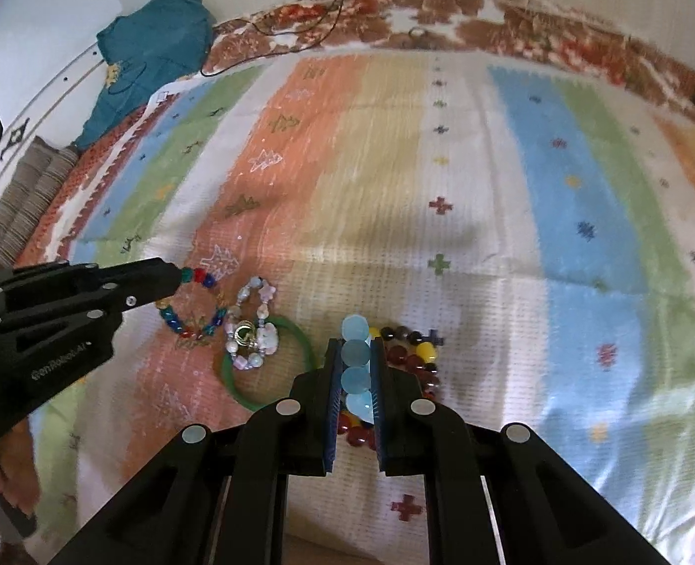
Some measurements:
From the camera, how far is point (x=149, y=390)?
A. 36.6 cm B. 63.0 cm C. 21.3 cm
C. 21.3 cm
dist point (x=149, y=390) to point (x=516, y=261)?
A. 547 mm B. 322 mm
B. 322 mm
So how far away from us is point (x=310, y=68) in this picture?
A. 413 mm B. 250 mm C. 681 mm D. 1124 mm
A. 413 mm
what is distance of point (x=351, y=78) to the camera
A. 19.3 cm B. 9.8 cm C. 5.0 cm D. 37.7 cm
D. 37.7 cm
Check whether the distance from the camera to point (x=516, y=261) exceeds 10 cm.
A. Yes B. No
A. Yes
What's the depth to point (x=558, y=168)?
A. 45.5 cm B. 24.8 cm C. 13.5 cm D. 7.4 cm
B. 24.8 cm
